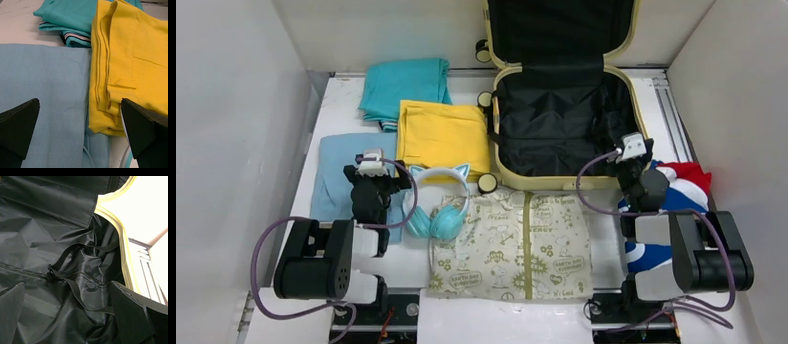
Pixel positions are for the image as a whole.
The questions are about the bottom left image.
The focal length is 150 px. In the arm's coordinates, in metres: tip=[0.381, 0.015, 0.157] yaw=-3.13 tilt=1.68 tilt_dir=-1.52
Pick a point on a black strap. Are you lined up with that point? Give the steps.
Black strap: pixel (77, 289)
Spot straight below the gripper: (49, 328)
Offset right in the image ≈ 0.035 m
Offset up in the image ≈ 0.053 m
Image right, in the arm's axes = (cos(yaw), sin(yaw)) = (cos(-3.13), sin(-3.13)) = (-1.000, -0.012)
Image up, in the arm's axes = (-sin(yaw), cos(yaw)) = (0.012, -1.000)
Move = offset right × image right + offset up × image up = 0.035 × (-1.000, -0.012) + 0.053 × (0.012, -1.000) = (-0.034, -0.053) m
Goal = tip + move = (0.381, 0.015) + (-0.034, -0.053) = (0.347, -0.038) m
Distance to move = √((-0.034)² + (-0.053)²) = 0.063 m
Lined up (within 0.02 m)? 0.063 ≥ 0.02, so no
